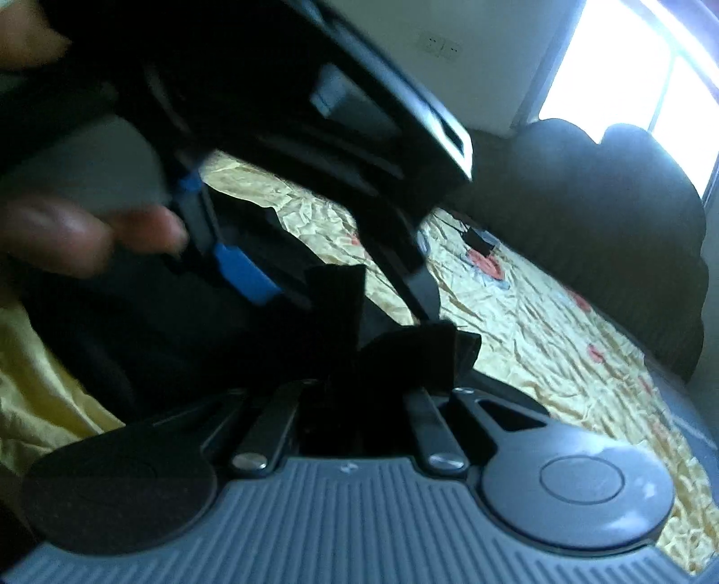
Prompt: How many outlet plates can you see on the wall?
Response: Two, side by side.

Prompt: what depth is the black pants at [374, 320] at
A rough figure will do.
Response: Somewhere near 0.26 meters.

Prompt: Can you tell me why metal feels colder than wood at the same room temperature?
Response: Metal conducts heat away from the skin faster than wood does.

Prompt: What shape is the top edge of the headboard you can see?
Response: It is wavy, with rounded humps.

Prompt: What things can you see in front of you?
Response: I can see a bed with a yellow flowered cover, black cloth, a small black object, a dark headboard, a bright window and a hand holding a black device.

